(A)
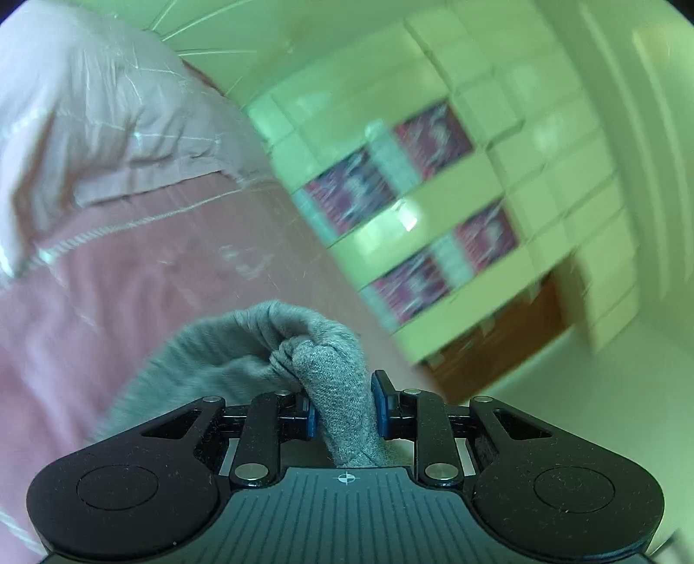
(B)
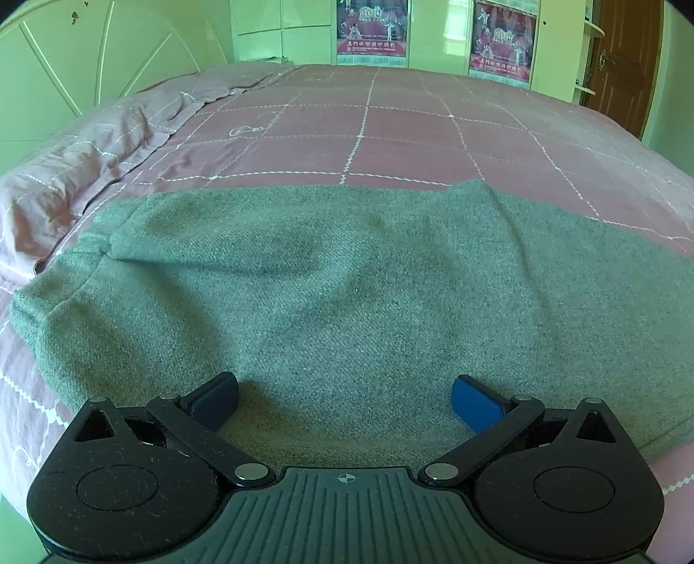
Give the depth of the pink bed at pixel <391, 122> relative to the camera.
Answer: Estimated at 17.9 in.
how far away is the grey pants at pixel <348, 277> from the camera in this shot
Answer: Around 7.5 in.
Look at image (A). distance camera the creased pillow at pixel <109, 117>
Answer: Close to 8.9 in.
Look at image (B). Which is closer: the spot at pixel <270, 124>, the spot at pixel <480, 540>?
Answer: It's the spot at pixel <480, 540>.
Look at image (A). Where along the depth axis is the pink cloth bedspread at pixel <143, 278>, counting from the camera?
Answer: 10.1 in from the camera.
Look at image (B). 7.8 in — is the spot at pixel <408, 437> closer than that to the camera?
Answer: yes
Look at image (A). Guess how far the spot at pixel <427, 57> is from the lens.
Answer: 59.9 in or so.
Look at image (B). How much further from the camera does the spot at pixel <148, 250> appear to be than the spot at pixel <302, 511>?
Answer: Around 4.9 in, I think.
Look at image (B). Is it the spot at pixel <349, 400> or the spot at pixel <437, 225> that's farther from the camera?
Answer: The spot at pixel <437, 225> is farther.
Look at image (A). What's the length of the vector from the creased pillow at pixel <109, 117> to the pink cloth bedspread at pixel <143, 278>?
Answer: My estimate is 7.0 in.
